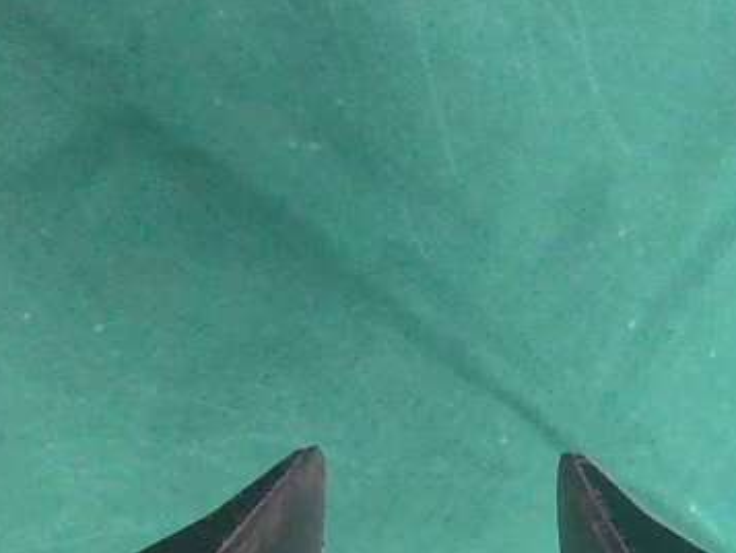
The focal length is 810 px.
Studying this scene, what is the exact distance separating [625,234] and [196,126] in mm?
105

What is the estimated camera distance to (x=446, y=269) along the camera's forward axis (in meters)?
0.199

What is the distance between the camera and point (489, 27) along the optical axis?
185mm

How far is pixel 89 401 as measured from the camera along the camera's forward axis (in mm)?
197

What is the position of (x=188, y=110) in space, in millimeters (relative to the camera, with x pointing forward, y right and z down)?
(182, -37, -34)

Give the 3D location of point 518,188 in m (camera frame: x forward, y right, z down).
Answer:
(0.196, 0.037, -0.021)

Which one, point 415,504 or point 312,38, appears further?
point 415,504

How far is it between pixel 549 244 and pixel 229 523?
0.120 meters

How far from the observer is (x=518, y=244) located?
20.0cm

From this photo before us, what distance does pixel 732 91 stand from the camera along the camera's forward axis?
0.195 m

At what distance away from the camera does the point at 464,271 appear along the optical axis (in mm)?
200

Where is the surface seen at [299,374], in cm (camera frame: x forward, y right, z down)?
(20.2, -1.6, 2.4)

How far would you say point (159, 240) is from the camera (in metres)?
0.189

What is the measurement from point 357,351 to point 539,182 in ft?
0.199

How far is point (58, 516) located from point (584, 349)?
14.0 cm

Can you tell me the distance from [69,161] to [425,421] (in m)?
0.103

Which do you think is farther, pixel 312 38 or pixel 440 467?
pixel 440 467

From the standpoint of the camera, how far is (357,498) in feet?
0.704

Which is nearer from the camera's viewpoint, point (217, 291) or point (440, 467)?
point (217, 291)

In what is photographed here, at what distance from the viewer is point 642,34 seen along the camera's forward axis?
189mm

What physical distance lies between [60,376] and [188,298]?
0.034 meters
